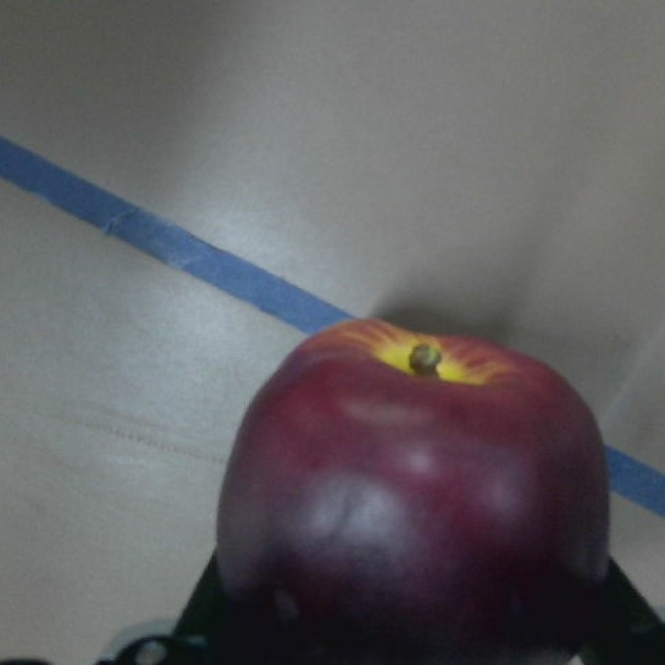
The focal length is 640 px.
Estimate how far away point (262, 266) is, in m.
0.16
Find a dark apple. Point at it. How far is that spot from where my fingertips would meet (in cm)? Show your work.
Where the fingertips would meet: at (403, 568), depth: about 16.0 cm
Dark apple: at (412, 516), depth: about 10.4 cm
Ahead = object depth - fingertip depth = 10.4 - 16.0 = -5.6 cm
Right of the fingertips: about -0.2 cm
Down from the fingertips: about -3.0 cm
Distance = sqrt(ahead^2 + right^2 + down^2) = sqrt((-5.6)^2 + (-0.2)^2 + (-3.0)^2) = 6.4 cm
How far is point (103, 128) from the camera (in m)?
0.16
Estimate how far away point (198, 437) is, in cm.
17.3
